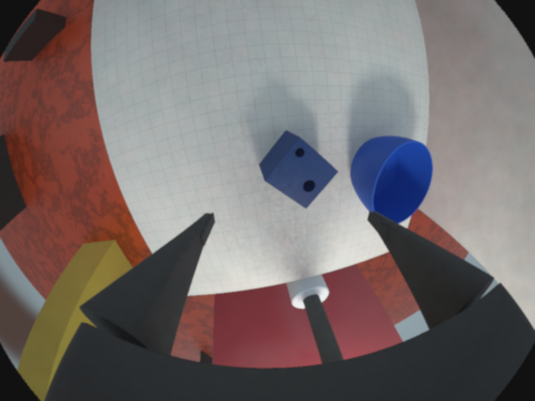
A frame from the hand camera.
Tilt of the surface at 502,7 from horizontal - 90 deg
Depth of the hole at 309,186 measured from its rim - 19 millimetres
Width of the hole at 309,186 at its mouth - 15 millimetres
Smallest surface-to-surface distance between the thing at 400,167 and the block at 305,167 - 45 millimetres
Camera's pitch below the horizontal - 61 deg
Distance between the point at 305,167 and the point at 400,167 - 208 millimetres
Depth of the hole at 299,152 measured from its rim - 17 millimetres
